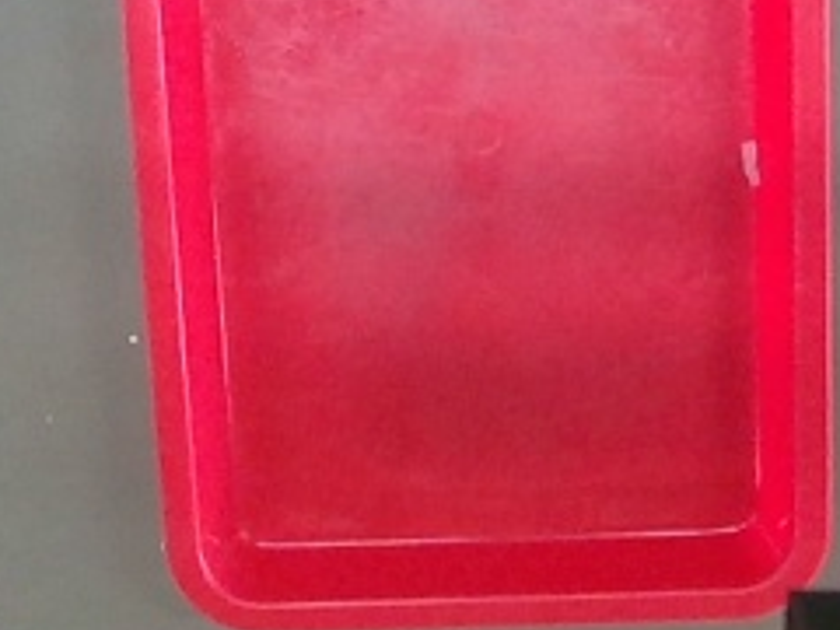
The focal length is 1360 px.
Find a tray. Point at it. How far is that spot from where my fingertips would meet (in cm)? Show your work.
Where the fingertips would meet: pixel (399, 617), depth ~ 16.4 cm
Tray: pixel (484, 40), depth ~ 53.9 cm
Forward = object depth - fingertip depth = 53.9 - 16.4 = 37.5 cm
Right of the fingertips ~ 0.9 cm
Down from the fingertips ~ -9.3 cm
Total distance = sqrt(forward**2 + right**2 + down**2) = sqrt(37.5**2 + 0.9**2 + (-9.3)**2) = 38.6 cm
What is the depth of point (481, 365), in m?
0.56
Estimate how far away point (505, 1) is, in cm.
53.6
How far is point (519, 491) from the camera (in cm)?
56.3
